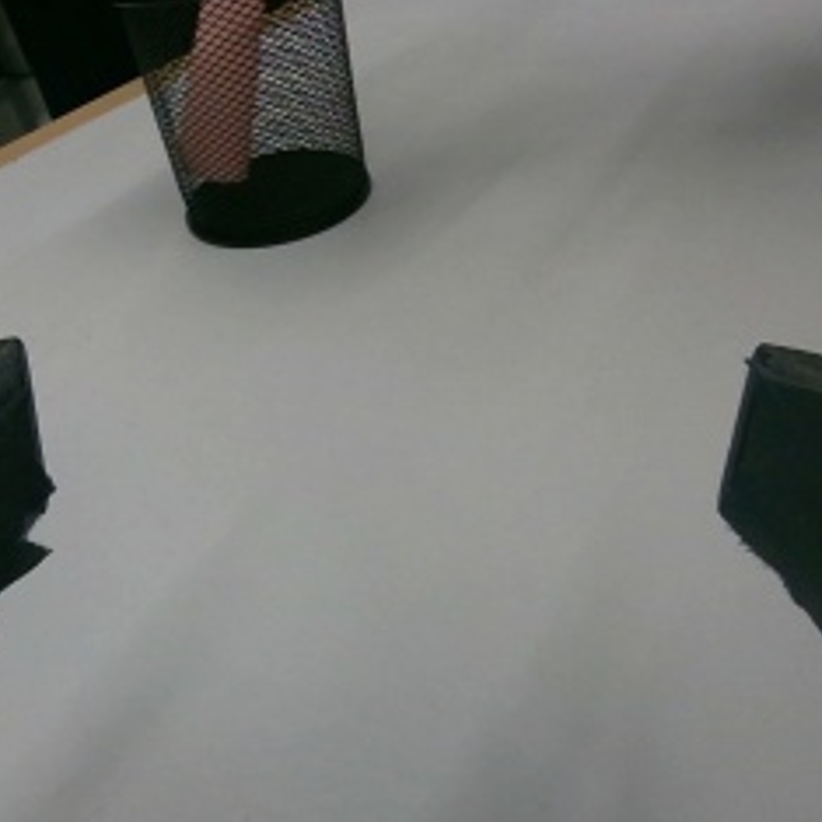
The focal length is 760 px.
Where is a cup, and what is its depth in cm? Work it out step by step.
Location: (288, 106)
Endpoints: (155, 121), (355, 91)
Apparent size = √((355 - 155)² + (121 - 91)²) = 202 px
Actual size ≈ 8.0 cm
Distance = focal length · actual size / apparent size = 760 · 8.0 / 202 = 30.1 cm
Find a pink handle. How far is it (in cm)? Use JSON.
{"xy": [222, 92], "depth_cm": 27.7}
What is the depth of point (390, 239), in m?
0.299
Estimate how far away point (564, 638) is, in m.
0.157
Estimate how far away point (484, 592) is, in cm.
16.9
